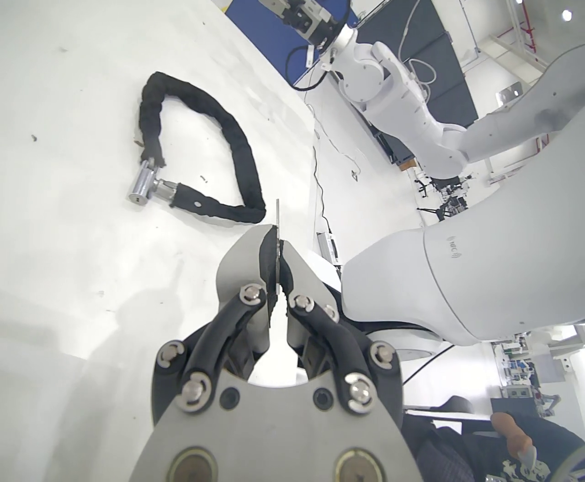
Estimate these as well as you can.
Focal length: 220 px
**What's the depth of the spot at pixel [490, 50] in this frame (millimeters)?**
roughly 4289mm

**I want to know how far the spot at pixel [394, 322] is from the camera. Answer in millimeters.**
roughly 399mm

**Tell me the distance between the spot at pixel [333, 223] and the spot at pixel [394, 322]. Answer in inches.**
roughly 60.4in

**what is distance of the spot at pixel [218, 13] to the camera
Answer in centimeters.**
roughly 48.8cm

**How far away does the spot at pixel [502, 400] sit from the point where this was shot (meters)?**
roughly 3.886m

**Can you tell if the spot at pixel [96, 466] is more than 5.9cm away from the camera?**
yes

